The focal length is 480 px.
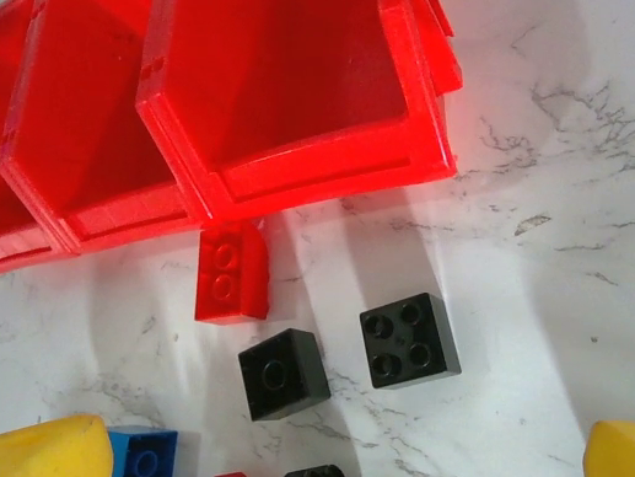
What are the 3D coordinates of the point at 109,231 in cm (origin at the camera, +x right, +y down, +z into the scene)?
(-12.0, -0.4, 28.8)

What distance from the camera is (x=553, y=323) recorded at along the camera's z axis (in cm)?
17.6

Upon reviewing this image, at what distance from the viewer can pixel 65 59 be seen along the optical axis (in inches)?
12.36

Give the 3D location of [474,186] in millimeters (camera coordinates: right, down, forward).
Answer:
(69, -23, 209)

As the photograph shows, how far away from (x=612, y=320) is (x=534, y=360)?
0.03m

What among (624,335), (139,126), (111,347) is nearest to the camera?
(624,335)

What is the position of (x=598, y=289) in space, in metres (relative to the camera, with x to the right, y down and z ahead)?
(0.104, 0.019, 0.171)

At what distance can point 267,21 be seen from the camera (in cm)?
29.0

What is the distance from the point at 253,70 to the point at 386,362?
0.18m

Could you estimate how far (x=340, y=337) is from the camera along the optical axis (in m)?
0.22

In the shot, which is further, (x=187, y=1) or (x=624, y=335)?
(x=187, y=1)

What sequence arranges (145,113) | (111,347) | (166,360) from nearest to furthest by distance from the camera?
(145,113) → (166,360) → (111,347)

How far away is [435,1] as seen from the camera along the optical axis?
0.614ft

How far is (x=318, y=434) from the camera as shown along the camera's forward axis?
0.22 metres

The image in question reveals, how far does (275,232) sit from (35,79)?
17.3 cm

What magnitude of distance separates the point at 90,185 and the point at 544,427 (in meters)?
0.29

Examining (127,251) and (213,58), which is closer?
(213,58)

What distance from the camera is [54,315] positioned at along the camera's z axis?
357mm

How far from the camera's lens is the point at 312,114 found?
269 millimetres

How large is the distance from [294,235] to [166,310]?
9.8 cm

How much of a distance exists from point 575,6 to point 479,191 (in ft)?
0.30

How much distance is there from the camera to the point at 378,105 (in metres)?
0.25

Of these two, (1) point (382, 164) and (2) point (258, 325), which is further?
(2) point (258, 325)
